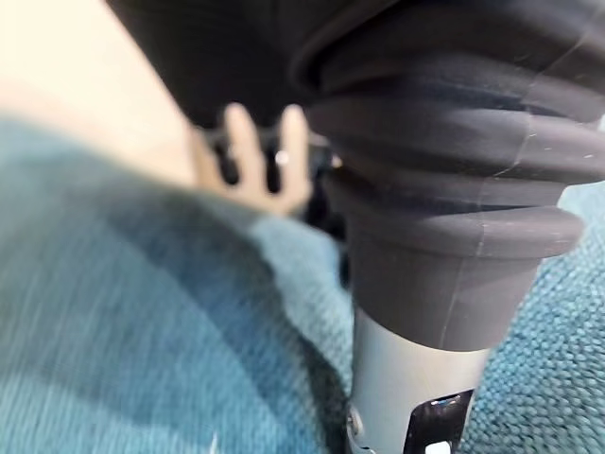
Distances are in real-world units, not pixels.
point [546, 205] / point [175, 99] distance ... 13.6 centimeters.
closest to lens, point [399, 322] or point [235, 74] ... Point [399, 322].
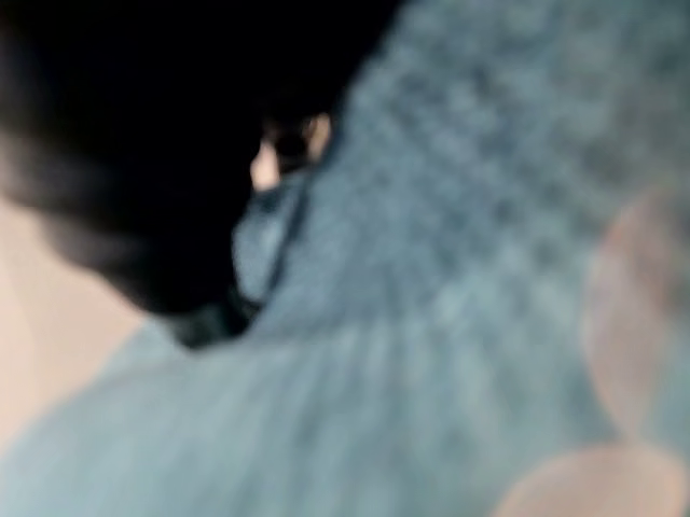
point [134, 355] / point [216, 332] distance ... 2.2 centimeters.
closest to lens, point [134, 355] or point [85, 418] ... Point [85, 418].
